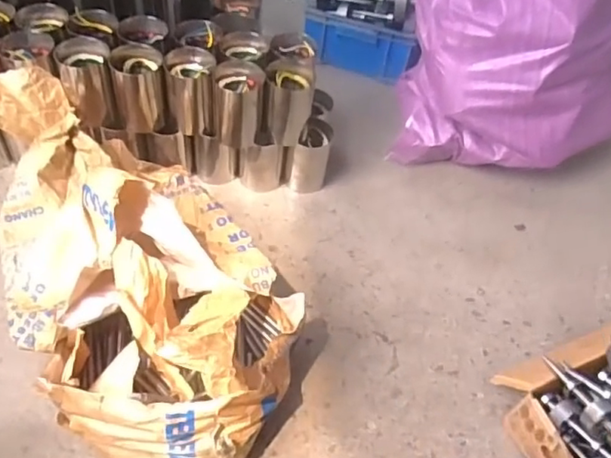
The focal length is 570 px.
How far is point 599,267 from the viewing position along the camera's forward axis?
1.116 meters

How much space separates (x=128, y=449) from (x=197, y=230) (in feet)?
1.129

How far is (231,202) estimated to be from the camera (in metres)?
1.151

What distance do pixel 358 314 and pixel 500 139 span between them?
462 mm

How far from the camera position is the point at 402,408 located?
2.971ft

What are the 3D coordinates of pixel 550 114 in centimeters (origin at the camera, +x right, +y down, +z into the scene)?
(47.1, -22.0, 109.3)

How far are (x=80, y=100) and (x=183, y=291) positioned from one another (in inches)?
17.24

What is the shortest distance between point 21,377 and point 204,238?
13.62 inches

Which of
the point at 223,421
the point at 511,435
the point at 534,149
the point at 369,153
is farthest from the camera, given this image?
the point at 369,153

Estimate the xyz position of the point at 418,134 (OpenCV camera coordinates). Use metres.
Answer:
(0.238, -0.199, 1.190)

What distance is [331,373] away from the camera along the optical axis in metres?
0.922

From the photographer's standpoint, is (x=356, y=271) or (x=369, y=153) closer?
(x=356, y=271)

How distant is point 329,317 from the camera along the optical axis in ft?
3.281

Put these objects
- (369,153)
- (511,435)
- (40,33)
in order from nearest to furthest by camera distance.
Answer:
(511,435)
(40,33)
(369,153)

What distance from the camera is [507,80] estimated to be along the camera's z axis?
1.055m

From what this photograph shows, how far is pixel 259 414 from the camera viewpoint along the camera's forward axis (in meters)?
0.759

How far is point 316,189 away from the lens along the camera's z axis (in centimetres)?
118.8

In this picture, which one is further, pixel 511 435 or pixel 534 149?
pixel 534 149

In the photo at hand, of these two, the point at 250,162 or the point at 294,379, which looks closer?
the point at 294,379

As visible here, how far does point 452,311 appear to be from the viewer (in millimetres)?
1033

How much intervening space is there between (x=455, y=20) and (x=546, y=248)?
478 millimetres

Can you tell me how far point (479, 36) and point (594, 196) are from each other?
1.540 feet

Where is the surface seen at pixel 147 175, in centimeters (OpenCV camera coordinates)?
(-27.8, -9.4, 99.8)
